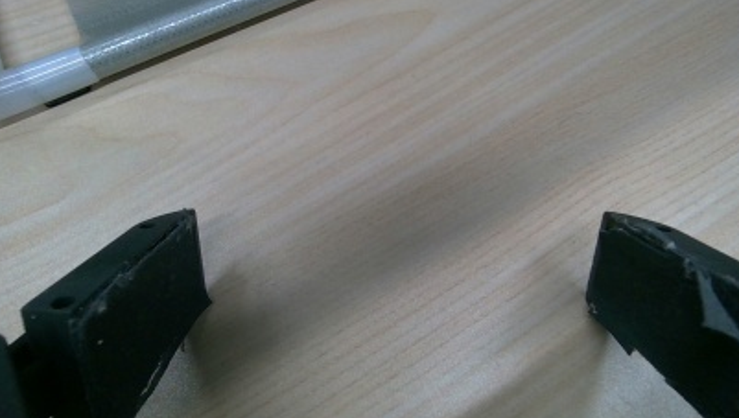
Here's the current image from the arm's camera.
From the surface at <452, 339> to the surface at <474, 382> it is 1.0 cm.
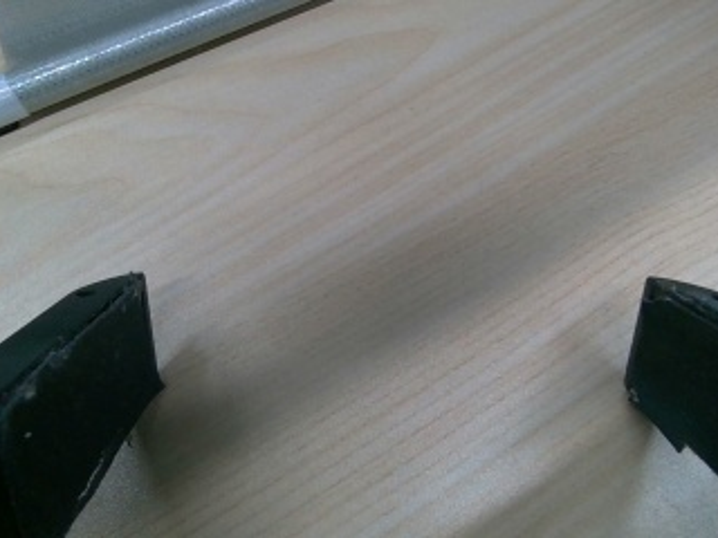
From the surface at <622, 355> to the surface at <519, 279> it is 2.6 cm.
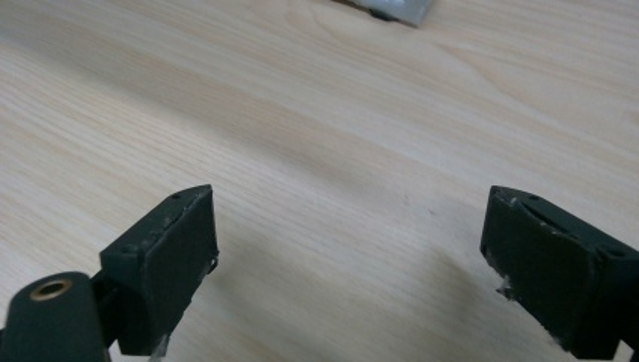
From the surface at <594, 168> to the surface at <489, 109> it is 4.6 cm.
